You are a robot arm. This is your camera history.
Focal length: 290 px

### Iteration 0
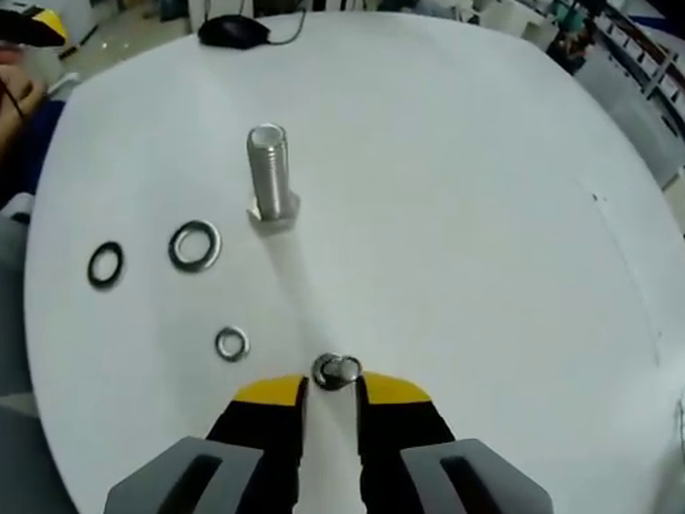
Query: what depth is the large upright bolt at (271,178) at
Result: I'd say 135 millimetres.
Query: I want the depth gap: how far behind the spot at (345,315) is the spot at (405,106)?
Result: The gap is 89 millimetres.
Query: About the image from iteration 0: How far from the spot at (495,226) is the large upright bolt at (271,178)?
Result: Around 169 millimetres, point to point.

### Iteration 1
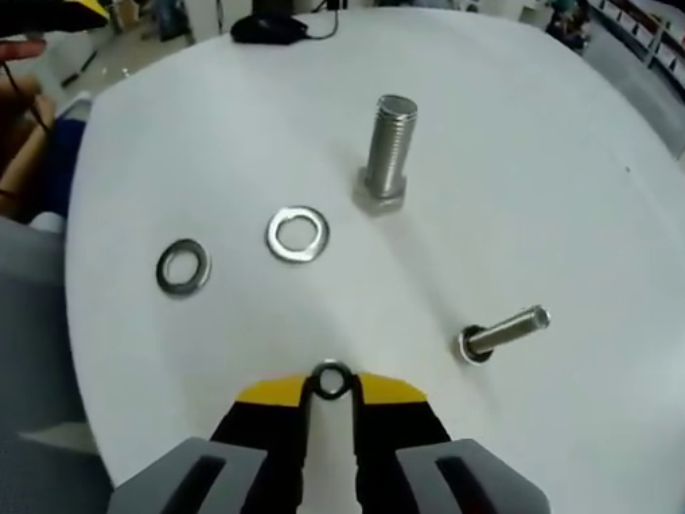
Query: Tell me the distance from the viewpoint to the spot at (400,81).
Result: Its depth is about 236 millimetres.
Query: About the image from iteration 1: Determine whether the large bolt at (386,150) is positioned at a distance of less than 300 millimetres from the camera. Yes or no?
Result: yes
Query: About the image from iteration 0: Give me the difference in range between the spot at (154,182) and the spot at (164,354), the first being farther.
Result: By about 45 millimetres.

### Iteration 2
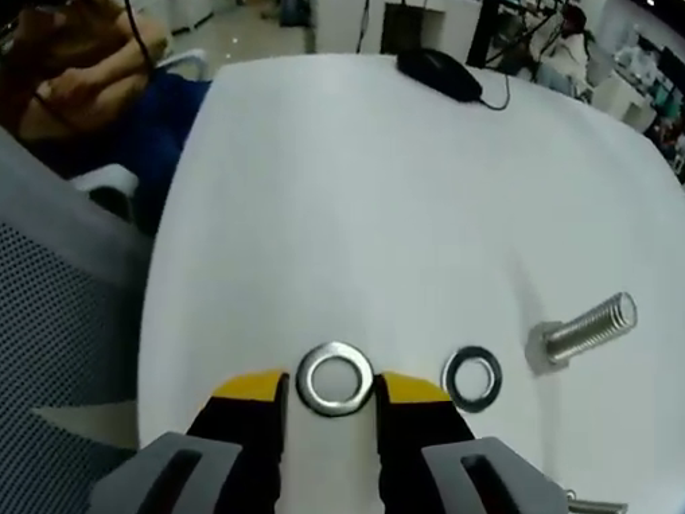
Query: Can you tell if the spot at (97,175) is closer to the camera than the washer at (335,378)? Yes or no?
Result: no
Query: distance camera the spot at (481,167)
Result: 206 millimetres, roughly.
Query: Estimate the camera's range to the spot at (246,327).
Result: Around 134 millimetres.
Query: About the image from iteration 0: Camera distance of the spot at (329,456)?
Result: Roughly 123 millimetres from the viewpoint.
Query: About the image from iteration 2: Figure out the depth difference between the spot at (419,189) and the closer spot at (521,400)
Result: Just about 68 millimetres.
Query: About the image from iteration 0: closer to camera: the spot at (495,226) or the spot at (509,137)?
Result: The spot at (495,226) is closer.
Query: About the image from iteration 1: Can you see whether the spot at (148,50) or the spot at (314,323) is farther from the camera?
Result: The farther one is the spot at (148,50).
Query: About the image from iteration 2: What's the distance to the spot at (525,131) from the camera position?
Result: I'd estimate 249 millimetres.
